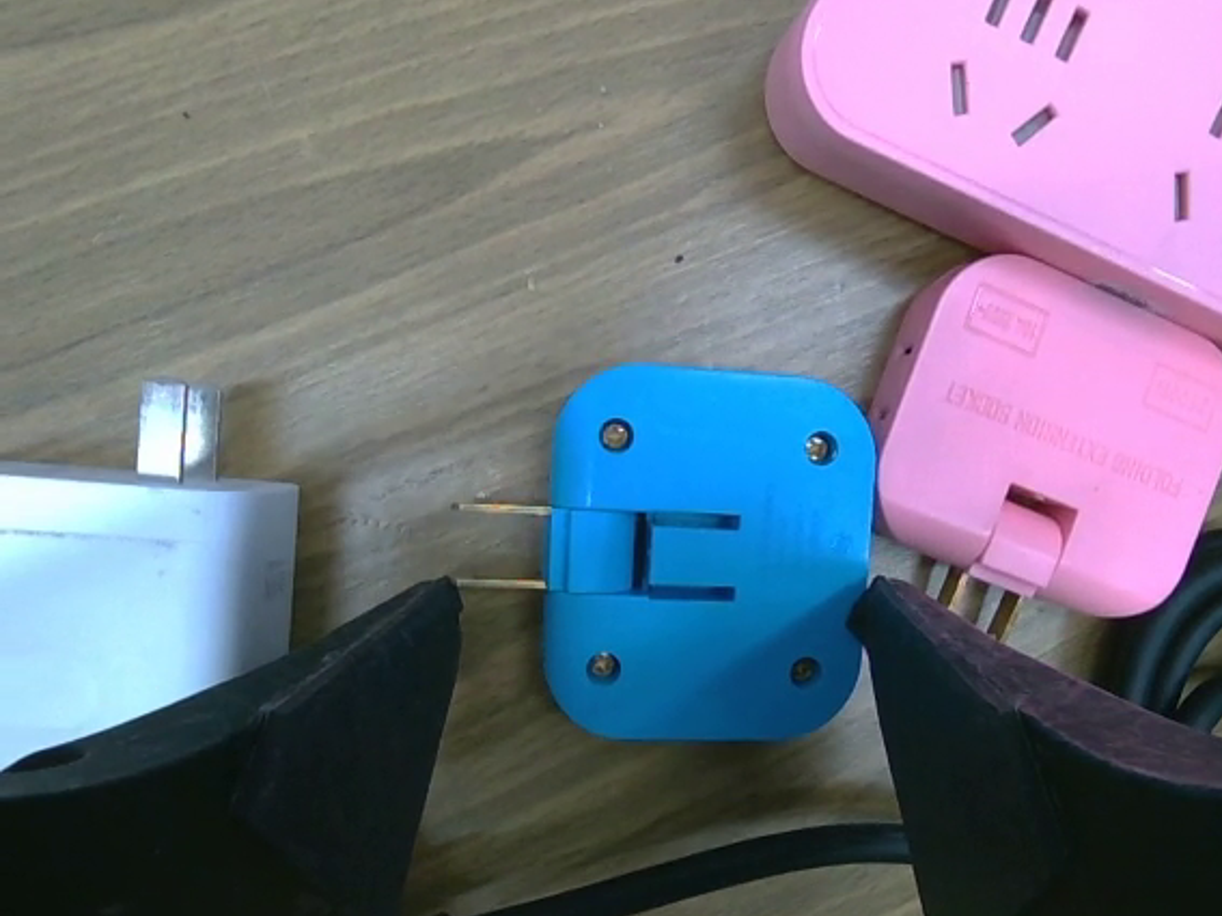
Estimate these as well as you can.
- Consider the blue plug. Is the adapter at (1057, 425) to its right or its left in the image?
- right
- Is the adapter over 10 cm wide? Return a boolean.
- false
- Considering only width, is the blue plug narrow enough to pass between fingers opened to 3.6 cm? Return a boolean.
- false
